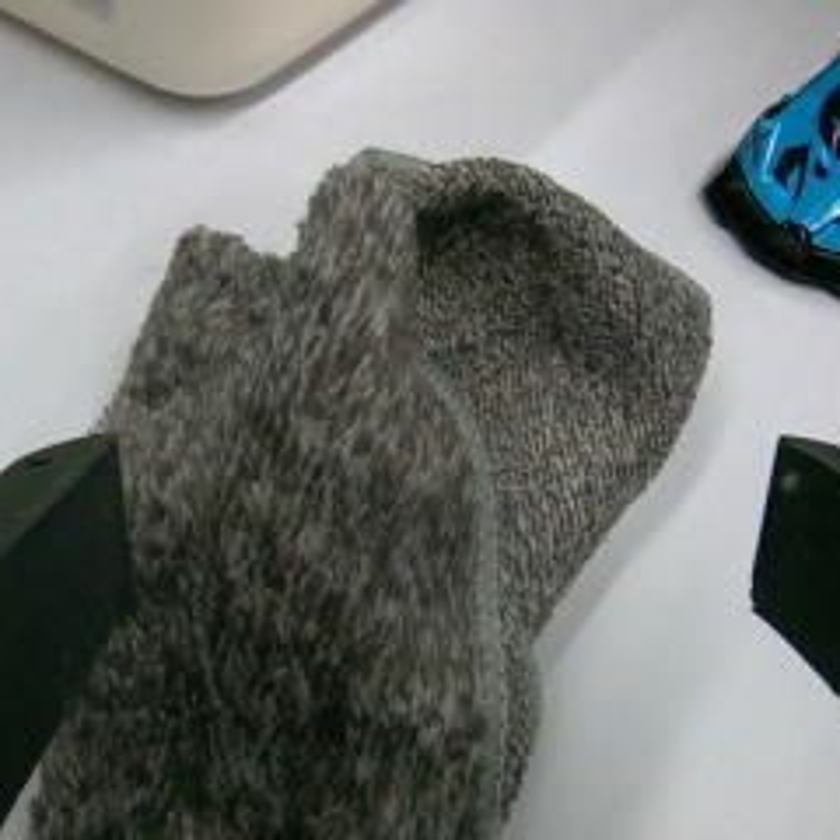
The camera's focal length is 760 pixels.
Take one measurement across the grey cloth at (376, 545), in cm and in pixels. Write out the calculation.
Actual size: about 10.5 cm
Endpoints: (104, 424), (545, 621)
Apparent size = sqrt((545 - 104)^2 + (621 - 424)^2) = 483 px
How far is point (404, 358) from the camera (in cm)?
14.0
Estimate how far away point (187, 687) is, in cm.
11.6
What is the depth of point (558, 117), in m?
0.28
